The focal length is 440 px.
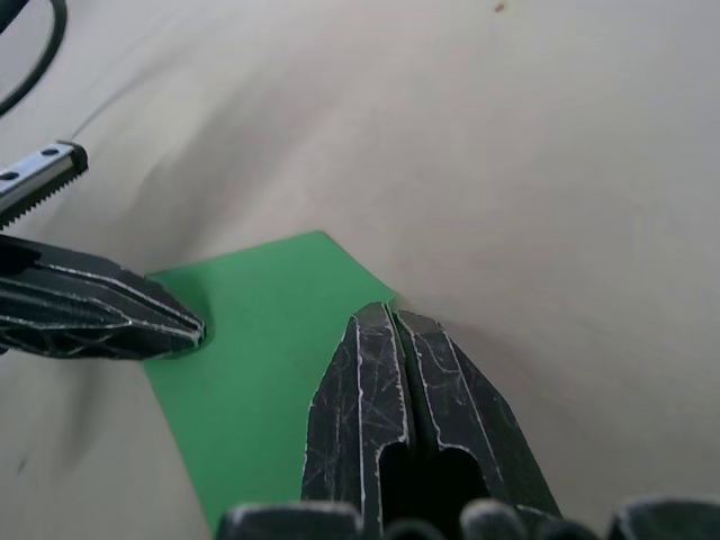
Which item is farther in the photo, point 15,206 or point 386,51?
point 386,51

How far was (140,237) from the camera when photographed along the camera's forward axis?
18.5 cm

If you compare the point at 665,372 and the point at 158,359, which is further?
the point at 158,359

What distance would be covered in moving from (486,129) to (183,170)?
0.13m

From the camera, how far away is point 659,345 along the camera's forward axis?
0.09 metres

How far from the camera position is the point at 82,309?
0.12 metres

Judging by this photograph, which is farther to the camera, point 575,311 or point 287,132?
point 287,132

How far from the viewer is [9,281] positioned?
4.75 inches

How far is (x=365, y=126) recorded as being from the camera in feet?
0.49

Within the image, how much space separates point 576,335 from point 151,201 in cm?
17.7

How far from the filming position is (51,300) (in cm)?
12.3

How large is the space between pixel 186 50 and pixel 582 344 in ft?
0.84

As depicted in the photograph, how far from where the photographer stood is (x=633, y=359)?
0.281ft

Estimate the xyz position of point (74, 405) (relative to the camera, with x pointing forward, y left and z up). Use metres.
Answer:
(0.155, 0.102, -0.049)

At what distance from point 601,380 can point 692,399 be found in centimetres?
1.5

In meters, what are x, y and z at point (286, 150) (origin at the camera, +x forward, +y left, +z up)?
(0.165, 0.028, 0.044)

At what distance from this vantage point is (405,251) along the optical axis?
12.0 cm

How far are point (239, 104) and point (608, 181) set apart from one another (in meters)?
0.15

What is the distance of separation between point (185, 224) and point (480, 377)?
5.53 inches

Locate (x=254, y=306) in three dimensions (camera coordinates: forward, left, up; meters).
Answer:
(0.134, 0.032, -0.012)

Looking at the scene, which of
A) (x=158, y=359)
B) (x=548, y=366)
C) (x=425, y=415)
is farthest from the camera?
(x=158, y=359)

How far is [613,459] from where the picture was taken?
8.0 cm

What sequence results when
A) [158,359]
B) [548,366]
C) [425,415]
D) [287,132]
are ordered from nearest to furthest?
[425,415]
[548,366]
[158,359]
[287,132]
